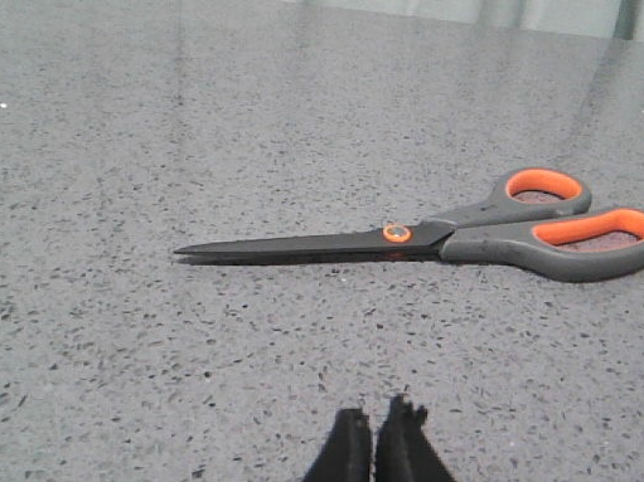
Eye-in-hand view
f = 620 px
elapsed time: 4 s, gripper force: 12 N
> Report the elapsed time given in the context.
4 s
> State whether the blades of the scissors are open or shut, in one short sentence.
The blades of the scissors are shut.
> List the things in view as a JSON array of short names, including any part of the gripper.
["scissors", "speckled surface", "gripper tips"]
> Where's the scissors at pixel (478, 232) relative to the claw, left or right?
right
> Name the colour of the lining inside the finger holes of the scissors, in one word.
Orange
